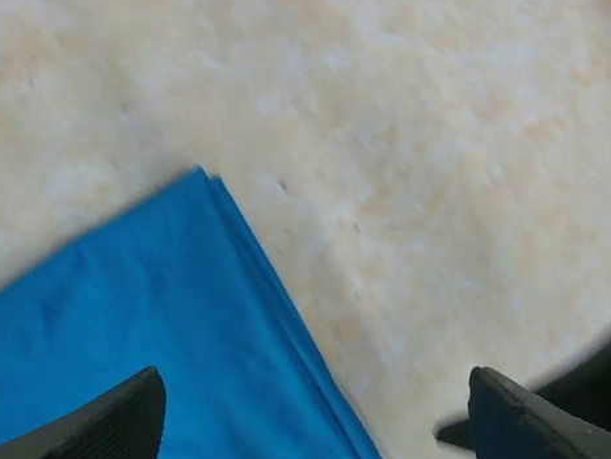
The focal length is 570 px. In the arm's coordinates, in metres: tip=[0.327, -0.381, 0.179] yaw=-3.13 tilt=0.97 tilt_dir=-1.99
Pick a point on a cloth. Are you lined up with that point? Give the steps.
Cloth: at (159, 295)
Spot straight below the gripper: (151, 340)
Offset right in the picture: about 0.004 m
Offset up in the picture: about 0.023 m
Picture right, in the arm's axes = (cos(yaw), sin(yaw)) = (cos(-3.13), sin(-3.13)) = (-1.000, -0.012)
Picture up, in the arm's axes = (-sin(yaw), cos(yaw)) = (0.012, -1.000)
Move = offset right * picture right + offset up * picture up = 0.004 * (-1.000, -0.012) + 0.023 * (0.012, -1.000) = (-0.004, -0.023) m
Goal = tip + move = (0.327, -0.381) + (-0.004, -0.023) = (0.323, -0.404) m
Distance to move = sqrt((-0.004)^2 + (-0.023)^2) = 0.023 m
Lined up (within 0.02 m)? 0.023 >= 0.02, so no
